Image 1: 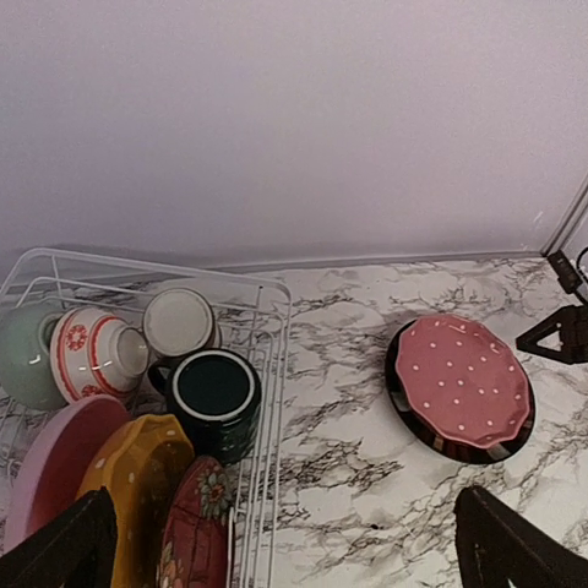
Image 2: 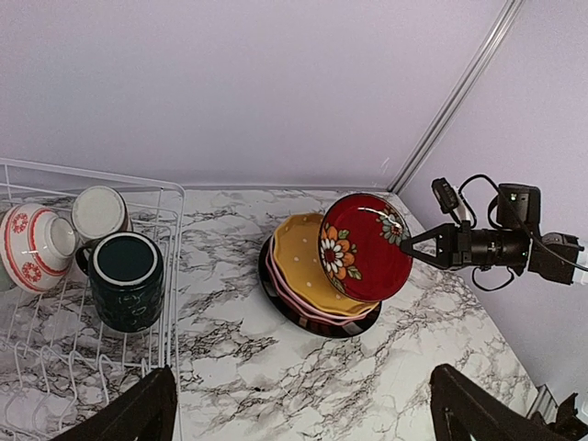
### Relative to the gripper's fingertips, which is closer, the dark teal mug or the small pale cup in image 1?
dark teal mug

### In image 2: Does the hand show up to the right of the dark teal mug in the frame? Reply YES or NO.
YES

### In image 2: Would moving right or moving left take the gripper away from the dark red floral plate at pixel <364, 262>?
left

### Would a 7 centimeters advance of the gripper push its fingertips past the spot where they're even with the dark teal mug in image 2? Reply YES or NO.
NO

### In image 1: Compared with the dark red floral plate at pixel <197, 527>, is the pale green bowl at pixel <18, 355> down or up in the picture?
up

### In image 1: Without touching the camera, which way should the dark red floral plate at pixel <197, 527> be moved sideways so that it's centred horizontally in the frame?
right

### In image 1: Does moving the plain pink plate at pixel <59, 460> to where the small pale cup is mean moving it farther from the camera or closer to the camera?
farther

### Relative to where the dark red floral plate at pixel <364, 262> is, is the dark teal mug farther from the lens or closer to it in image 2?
closer

